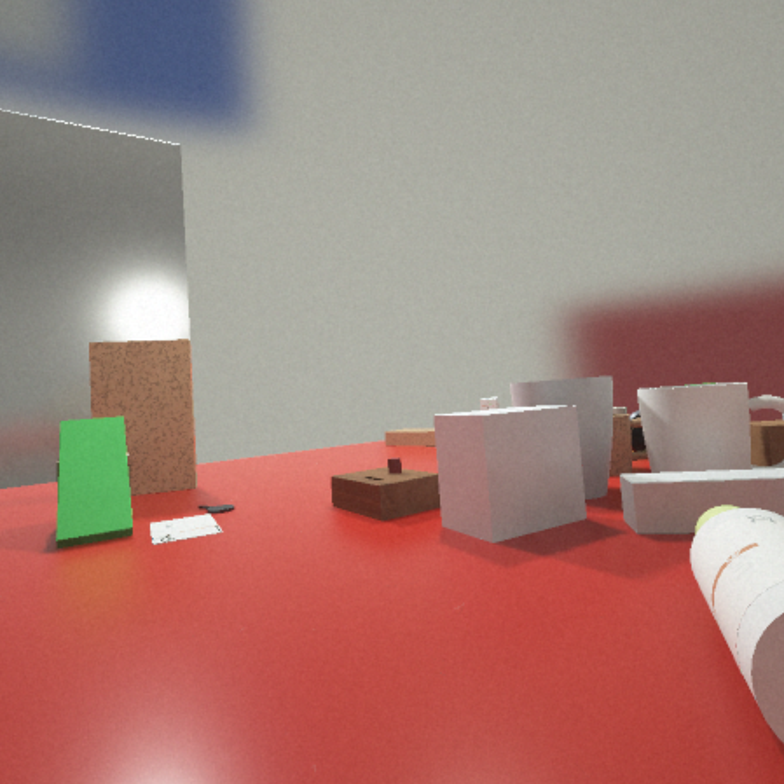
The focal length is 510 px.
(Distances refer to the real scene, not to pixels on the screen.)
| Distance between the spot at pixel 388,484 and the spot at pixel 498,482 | 4.5 inches |
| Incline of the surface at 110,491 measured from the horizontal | 45° |
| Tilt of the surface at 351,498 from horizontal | 90° |
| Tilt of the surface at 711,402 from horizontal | 88° |
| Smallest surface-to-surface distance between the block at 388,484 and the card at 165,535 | 4.3 inches |
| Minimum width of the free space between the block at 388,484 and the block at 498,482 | 2.0 inches |
